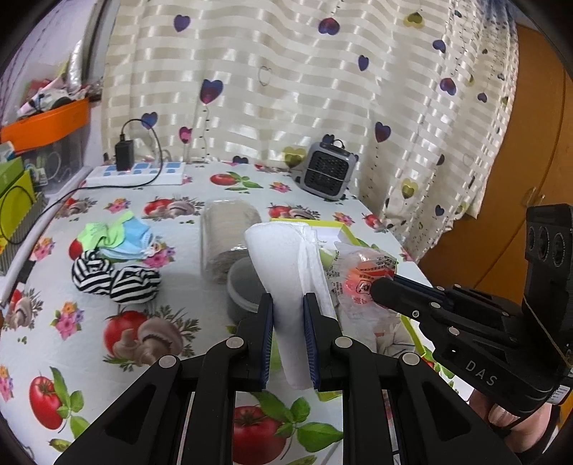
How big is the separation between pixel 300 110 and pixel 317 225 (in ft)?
1.151

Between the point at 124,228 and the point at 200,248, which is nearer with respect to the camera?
the point at 124,228

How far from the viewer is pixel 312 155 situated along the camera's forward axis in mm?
503

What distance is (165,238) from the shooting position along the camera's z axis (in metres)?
0.313

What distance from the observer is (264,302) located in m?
0.109

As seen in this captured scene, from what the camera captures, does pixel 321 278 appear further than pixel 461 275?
No

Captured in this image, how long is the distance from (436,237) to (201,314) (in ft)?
3.303

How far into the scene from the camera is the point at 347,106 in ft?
1.740

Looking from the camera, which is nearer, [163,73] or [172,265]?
[172,265]

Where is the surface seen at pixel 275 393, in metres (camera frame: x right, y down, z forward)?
(-0.010, 0.155, 0.189)

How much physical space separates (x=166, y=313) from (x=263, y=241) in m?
0.180

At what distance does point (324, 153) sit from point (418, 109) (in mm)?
328

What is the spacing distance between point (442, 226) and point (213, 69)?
1013mm

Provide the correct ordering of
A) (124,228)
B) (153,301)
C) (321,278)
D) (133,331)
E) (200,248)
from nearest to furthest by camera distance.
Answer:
(321,278), (133,331), (153,301), (124,228), (200,248)

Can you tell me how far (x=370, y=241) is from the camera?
45.7 cm

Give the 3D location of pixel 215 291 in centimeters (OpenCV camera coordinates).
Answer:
(-9.0, 6.2, 26.8)

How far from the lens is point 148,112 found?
0.398m

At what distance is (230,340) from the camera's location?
7.8 centimetres

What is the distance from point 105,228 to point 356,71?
67.7 centimetres

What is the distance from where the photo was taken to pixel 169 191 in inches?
16.26

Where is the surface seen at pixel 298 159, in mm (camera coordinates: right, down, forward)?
(36, -250, 629)

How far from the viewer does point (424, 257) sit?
38.26 inches

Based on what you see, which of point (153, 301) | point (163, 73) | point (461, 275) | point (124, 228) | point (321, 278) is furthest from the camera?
point (461, 275)
